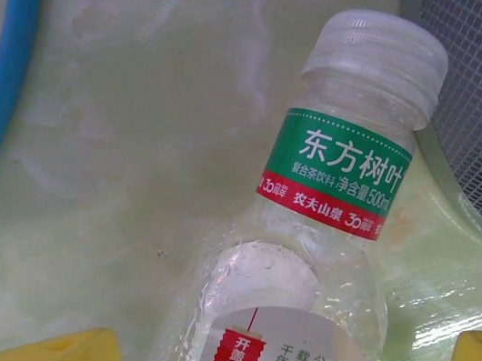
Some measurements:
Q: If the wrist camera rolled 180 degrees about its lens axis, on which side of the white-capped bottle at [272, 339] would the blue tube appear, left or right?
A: right
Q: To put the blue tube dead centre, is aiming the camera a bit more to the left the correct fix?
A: yes
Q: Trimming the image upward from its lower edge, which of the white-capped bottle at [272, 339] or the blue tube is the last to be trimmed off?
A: the blue tube
